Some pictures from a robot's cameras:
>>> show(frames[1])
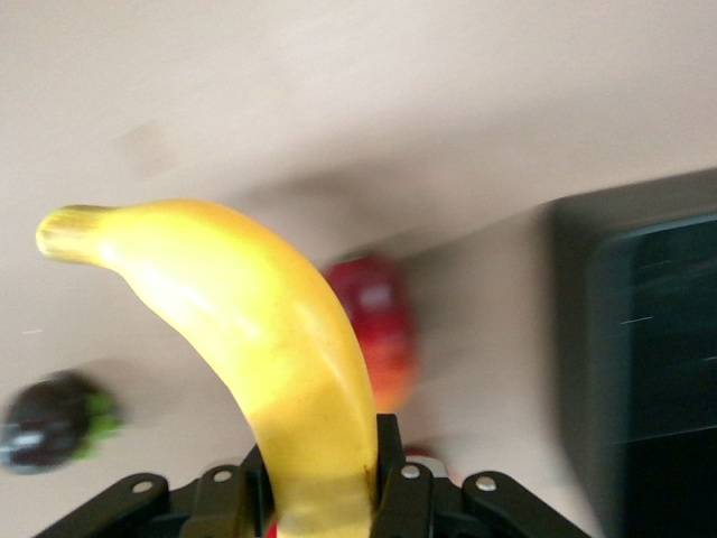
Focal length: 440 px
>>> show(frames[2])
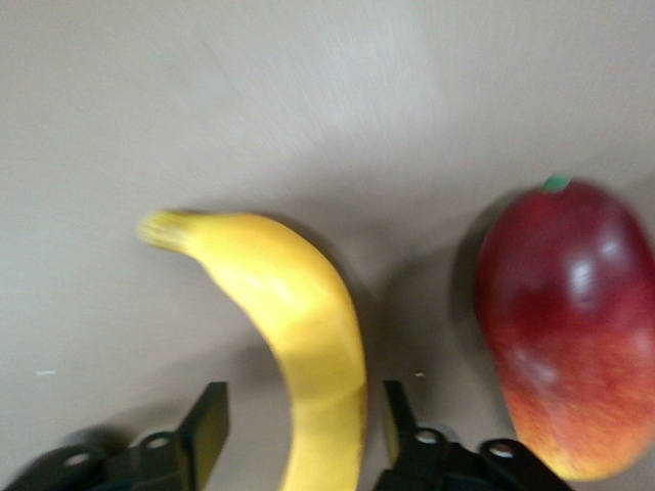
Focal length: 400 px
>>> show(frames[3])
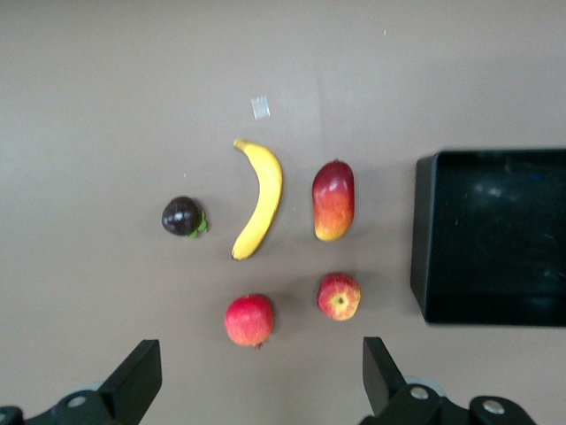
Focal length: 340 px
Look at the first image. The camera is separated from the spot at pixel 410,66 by 25.1cm.
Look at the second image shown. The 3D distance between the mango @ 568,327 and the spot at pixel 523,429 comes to 5.7cm.
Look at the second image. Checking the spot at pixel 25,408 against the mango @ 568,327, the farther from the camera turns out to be the spot at pixel 25,408.
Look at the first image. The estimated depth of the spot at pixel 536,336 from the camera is 32.1cm.
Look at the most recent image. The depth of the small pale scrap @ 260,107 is 53.0cm.
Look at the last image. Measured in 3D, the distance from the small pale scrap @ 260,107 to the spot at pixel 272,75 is 5.1cm.
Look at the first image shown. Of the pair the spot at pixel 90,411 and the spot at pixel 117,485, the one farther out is the spot at pixel 90,411.
